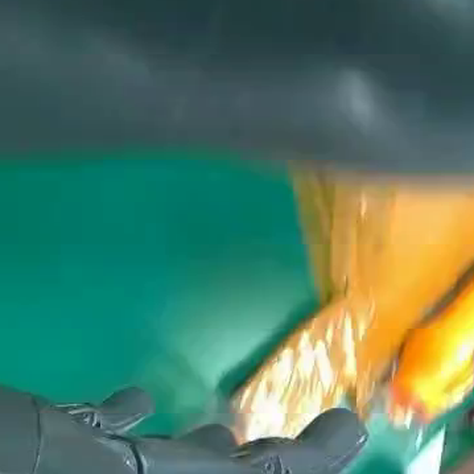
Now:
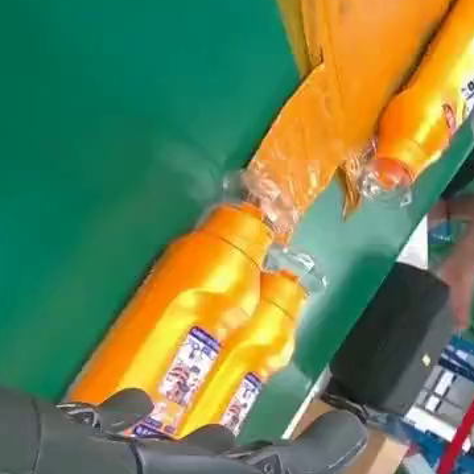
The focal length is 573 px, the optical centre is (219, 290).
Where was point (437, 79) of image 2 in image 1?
[471, 319]
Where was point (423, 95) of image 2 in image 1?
[453, 331]
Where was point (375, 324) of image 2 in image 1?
out of view
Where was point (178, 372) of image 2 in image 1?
out of view
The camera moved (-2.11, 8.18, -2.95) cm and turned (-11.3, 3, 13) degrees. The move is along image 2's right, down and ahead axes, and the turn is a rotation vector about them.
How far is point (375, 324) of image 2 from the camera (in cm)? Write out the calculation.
In image 1: out of view, so can't triangulate
Depth ≈ 82.8 cm
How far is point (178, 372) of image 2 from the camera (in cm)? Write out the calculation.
In image 1: out of view, so can't triangulate
Depth ≈ 37.9 cm
